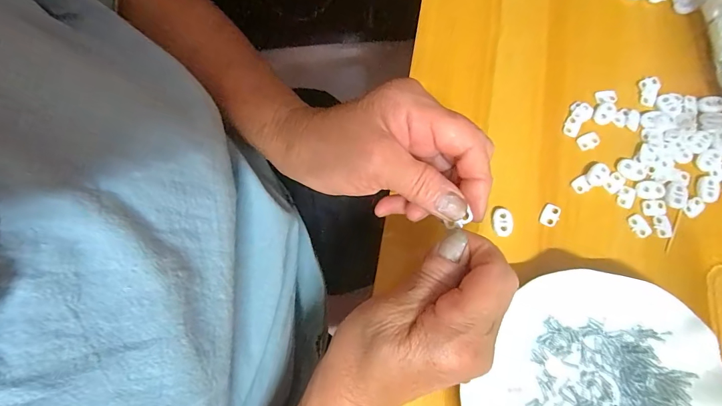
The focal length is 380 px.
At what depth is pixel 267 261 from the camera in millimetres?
255

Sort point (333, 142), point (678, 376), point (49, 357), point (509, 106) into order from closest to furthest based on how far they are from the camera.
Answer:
point (49, 357) → point (333, 142) → point (678, 376) → point (509, 106)

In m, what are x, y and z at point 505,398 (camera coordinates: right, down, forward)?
(0.102, 0.139, 0.266)

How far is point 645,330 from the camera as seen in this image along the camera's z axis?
271mm

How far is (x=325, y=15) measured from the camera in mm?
772

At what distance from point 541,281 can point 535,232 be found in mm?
46

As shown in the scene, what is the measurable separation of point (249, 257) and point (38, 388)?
12.5 centimetres

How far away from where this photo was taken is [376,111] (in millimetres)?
200

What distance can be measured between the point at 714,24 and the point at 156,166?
451 millimetres

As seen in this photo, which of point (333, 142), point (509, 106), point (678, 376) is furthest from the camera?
point (509, 106)

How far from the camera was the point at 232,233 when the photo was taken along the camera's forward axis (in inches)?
8.70

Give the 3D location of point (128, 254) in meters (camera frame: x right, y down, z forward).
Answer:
(-0.103, 0.023, 0.167)

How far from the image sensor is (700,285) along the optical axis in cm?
29.5

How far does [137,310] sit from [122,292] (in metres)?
0.010

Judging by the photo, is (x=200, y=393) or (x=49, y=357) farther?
(x=200, y=393)

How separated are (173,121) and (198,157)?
0.023m

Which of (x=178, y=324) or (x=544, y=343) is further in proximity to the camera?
(x=544, y=343)

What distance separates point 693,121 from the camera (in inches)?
12.86

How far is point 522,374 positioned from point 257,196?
0.745 feet

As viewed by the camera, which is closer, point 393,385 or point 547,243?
point 393,385

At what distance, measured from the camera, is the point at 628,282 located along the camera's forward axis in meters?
0.271

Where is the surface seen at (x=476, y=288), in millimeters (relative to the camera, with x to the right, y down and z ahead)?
(58, 43, 188)

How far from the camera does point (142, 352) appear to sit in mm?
166
